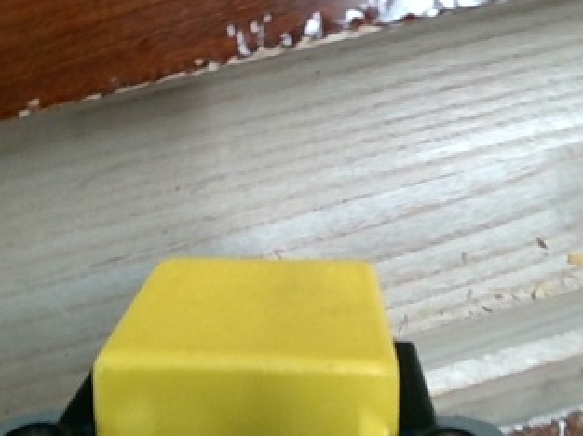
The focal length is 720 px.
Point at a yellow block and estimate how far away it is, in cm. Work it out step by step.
Pixel: (248, 377)
Endpoints: (95, 410), (397, 410)
Size in the image = 397 − 95 = 302 px
Physical size ≈ 4.7 cm
Distance from the camera = focal length × physical size / size in the image = 720 × 4.7 / 302 = 11.2 cm
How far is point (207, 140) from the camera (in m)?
0.270
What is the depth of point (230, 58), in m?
0.186
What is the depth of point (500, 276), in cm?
27.4
